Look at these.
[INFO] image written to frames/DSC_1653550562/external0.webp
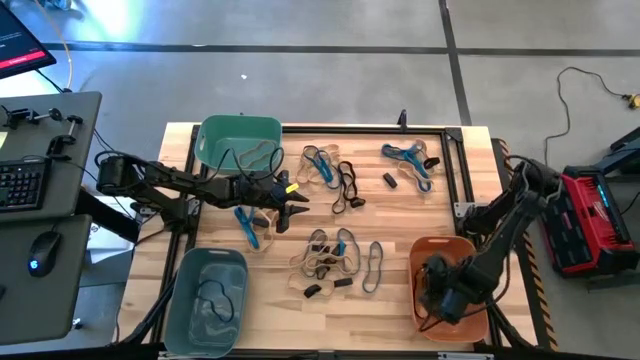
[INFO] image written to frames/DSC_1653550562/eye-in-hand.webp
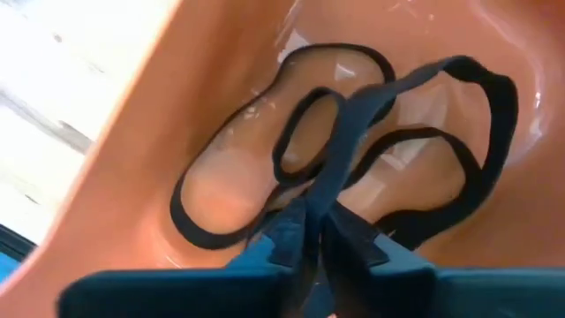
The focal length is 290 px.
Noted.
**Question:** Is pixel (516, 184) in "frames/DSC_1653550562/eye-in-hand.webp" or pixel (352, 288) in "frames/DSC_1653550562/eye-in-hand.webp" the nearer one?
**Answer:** pixel (352, 288) in "frames/DSC_1653550562/eye-in-hand.webp"

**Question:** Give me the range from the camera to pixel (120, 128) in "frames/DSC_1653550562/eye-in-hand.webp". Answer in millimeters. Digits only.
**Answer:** 97

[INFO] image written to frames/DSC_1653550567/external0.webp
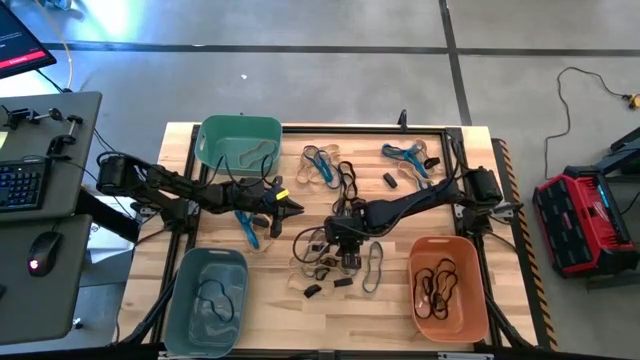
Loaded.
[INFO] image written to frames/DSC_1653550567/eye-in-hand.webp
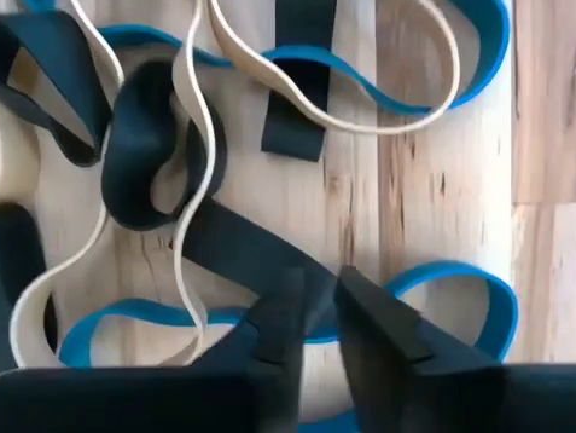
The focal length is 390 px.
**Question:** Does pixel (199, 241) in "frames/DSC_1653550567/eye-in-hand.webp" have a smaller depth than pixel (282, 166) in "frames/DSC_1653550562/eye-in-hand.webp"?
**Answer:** yes

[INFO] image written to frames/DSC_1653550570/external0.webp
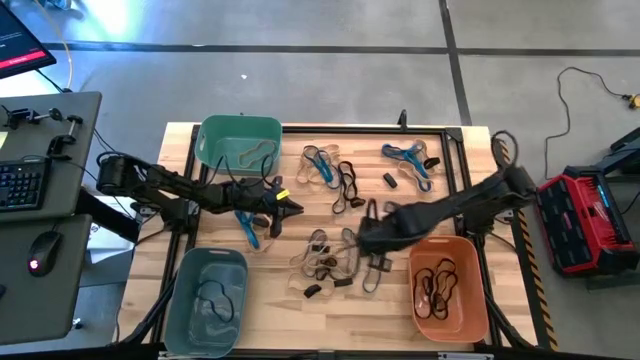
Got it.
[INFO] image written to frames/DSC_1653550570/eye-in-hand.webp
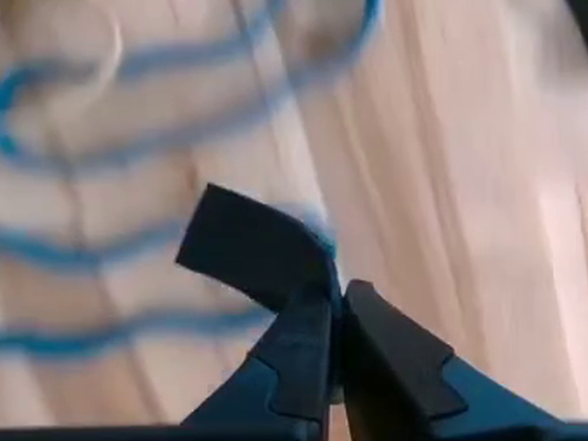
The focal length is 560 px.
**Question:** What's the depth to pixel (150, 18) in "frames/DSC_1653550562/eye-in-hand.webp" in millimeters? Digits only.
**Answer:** 149

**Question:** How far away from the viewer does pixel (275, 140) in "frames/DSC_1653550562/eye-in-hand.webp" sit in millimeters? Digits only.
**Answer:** 162

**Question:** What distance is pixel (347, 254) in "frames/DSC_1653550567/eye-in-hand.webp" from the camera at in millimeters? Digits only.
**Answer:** 135

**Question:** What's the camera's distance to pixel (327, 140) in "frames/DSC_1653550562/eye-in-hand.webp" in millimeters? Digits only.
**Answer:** 160

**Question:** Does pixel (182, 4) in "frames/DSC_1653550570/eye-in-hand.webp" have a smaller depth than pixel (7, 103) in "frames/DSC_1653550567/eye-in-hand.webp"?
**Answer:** no

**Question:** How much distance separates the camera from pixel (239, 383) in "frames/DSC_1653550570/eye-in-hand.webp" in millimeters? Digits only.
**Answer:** 66

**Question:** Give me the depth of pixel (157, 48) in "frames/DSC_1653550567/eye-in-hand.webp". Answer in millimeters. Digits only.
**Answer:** 131

